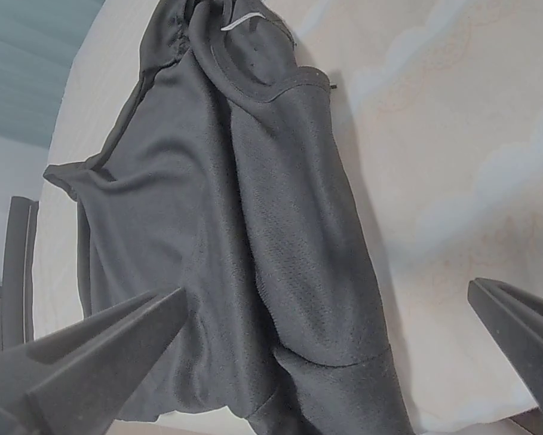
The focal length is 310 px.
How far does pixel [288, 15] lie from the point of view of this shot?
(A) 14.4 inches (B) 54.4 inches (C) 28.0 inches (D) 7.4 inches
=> D
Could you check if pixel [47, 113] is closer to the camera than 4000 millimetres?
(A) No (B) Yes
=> B
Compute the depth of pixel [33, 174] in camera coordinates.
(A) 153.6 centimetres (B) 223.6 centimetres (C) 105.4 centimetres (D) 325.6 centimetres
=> B
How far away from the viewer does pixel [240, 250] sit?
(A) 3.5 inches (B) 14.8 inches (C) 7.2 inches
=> C
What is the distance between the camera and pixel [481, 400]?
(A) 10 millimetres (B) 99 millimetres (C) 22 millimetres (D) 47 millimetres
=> B
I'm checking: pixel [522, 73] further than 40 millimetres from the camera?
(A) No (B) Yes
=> B
